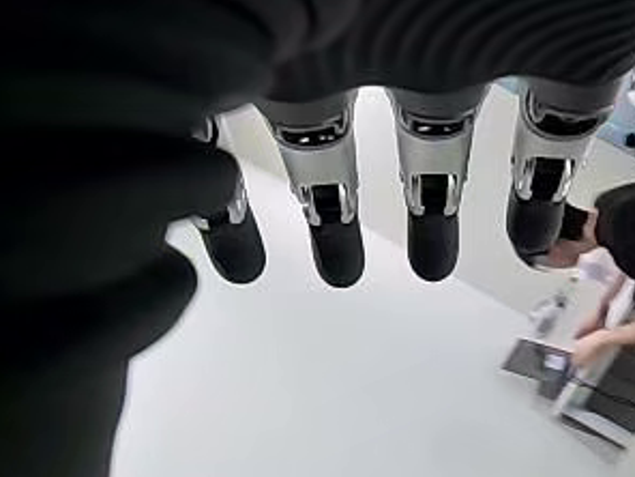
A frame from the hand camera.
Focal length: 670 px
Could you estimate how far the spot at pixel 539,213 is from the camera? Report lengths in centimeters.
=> 17.3 cm
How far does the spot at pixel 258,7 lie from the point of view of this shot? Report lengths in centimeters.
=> 5.6 cm
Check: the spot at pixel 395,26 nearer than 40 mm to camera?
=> no
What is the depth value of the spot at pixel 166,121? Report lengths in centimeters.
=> 5.5 cm
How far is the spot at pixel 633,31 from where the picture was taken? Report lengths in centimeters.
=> 7.8 cm
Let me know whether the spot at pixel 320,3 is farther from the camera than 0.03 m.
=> yes
